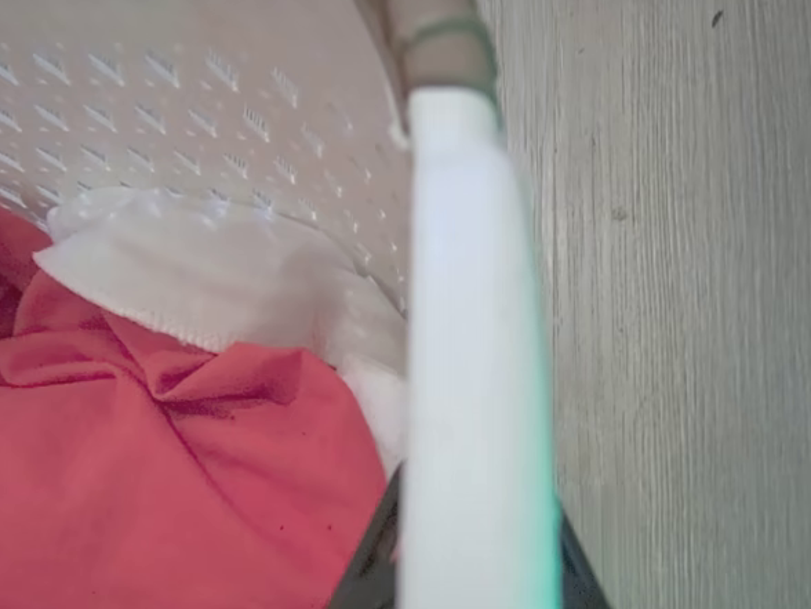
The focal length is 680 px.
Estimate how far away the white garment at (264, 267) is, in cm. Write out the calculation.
Real size ~ 4.0 cm
Edge pixels: (217, 351), (291, 221)
Size in pixels = sqrt((291 - 217)**2 + (351 - 221)**2) = 150 px
Depth = focal length * real size / size in pixels = 680 * 4.0 / 150 = 18.1 cm
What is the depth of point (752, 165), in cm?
26.6
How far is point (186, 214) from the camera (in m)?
0.182
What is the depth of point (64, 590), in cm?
15.9
